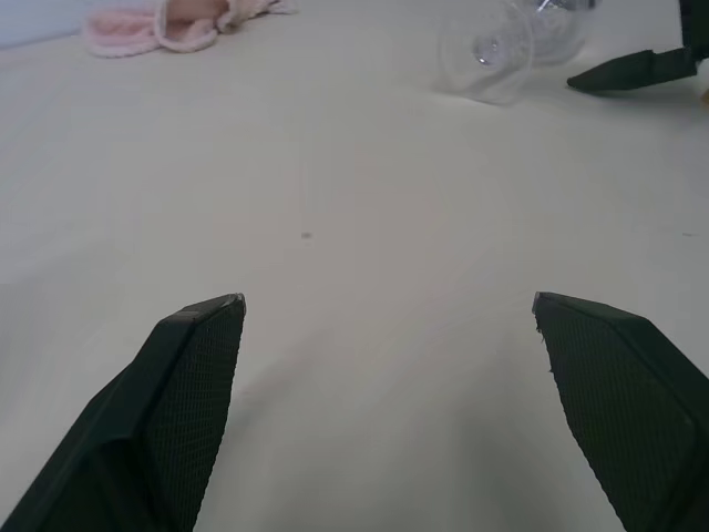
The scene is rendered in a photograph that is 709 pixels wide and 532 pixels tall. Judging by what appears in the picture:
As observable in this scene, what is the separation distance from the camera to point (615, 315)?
0.077 meters

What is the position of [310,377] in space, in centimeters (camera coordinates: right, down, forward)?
(-1.6, 3.5, 14.2)

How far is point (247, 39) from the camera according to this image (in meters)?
0.498

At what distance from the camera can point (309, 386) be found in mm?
139

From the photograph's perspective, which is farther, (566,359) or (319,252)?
(319,252)

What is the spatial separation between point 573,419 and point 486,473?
1.53 inches

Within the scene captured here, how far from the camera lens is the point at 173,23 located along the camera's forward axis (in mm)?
482

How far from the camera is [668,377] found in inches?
2.47

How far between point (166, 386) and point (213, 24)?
0.549 m

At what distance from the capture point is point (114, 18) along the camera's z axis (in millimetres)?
501

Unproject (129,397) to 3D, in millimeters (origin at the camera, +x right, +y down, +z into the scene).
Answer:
(-32, 18, 61)

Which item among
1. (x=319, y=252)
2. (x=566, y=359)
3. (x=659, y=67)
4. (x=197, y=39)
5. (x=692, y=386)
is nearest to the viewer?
(x=692, y=386)

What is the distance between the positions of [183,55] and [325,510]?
0.486m

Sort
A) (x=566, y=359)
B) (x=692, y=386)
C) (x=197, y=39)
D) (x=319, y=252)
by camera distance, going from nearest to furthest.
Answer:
(x=692, y=386) → (x=566, y=359) → (x=319, y=252) → (x=197, y=39)

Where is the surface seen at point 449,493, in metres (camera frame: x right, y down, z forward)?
(0.024, 0.059, 0.115)

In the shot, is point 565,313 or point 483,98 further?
point 483,98

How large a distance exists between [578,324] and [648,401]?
0.021 meters

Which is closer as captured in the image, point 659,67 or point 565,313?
point 565,313

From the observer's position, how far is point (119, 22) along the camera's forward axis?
49.9 cm

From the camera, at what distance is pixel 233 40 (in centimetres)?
49.5

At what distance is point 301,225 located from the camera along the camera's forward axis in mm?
226

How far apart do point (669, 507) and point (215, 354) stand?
75mm
